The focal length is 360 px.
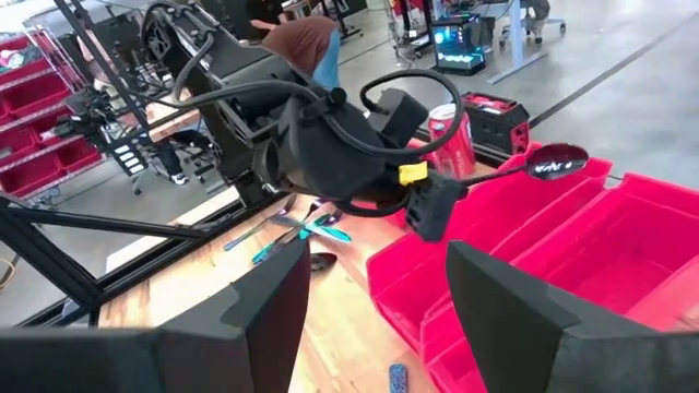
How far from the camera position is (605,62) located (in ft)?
9.699

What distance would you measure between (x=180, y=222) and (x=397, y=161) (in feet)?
2.332

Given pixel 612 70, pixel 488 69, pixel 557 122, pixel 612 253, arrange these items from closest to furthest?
pixel 612 253 → pixel 557 122 → pixel 612 70 → pixel 488 69

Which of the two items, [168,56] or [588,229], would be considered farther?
[168,56]

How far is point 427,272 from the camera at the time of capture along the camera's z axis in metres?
0.431

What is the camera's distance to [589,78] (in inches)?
112.17

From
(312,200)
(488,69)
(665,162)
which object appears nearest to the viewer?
(312,200)

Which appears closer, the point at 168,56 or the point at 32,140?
the point at 168,56

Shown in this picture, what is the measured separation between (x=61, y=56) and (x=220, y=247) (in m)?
4.700

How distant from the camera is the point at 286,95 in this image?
0.972 ft

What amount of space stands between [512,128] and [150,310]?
1.976 metres

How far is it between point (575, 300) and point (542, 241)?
0.305 meters

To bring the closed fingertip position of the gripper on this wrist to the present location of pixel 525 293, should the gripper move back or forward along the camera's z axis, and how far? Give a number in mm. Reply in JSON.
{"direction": "back", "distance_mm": 38}

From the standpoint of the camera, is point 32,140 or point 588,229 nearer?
point 588,229

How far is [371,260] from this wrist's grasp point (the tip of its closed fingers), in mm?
290

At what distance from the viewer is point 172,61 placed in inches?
17.22

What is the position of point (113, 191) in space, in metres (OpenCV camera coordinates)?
(-2.476, -0.033, 3.698)

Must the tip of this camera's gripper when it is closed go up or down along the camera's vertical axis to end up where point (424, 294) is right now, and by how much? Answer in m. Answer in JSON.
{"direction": "down", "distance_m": 0.104}

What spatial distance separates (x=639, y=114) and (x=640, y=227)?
8.239 ft

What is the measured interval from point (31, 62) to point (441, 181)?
5.326 meters

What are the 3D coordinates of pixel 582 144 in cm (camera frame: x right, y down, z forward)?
(146.5, -31.4, 221.2)

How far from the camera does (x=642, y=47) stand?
2948 millimetres

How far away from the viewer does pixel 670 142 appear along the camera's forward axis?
77.86 inches

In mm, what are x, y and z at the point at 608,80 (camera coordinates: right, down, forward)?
(2007, -885, 2719)

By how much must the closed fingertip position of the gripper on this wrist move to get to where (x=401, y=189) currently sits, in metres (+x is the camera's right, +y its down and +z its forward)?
(0.036, -0.023, 0.210)

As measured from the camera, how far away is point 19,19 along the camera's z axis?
149.21 inches

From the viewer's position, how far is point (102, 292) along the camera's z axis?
69.0 centimetres
